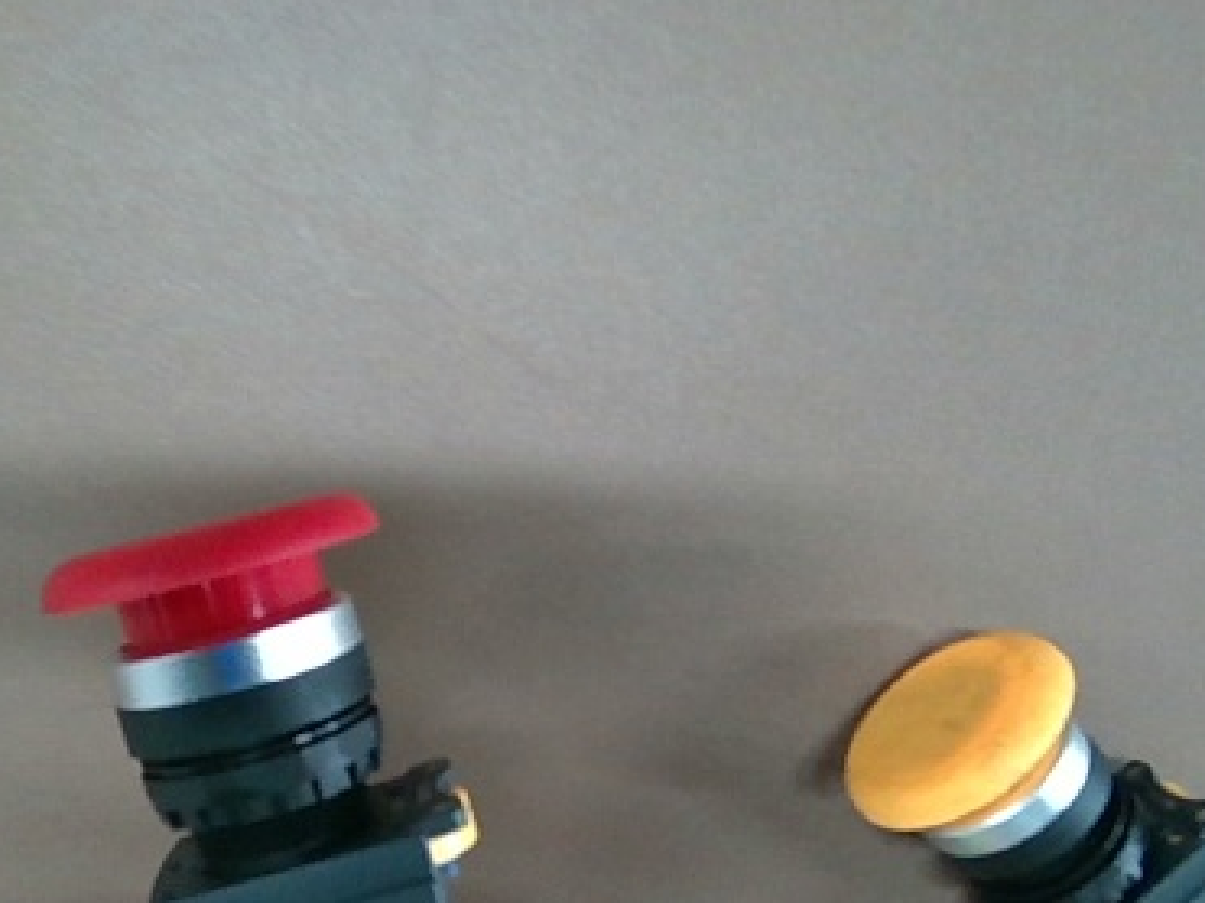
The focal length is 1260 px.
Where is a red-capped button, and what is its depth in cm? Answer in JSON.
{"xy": [222, 583], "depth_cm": 14.0}
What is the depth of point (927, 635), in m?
0.211
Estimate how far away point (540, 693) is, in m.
0.210
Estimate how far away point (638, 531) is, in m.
0.205
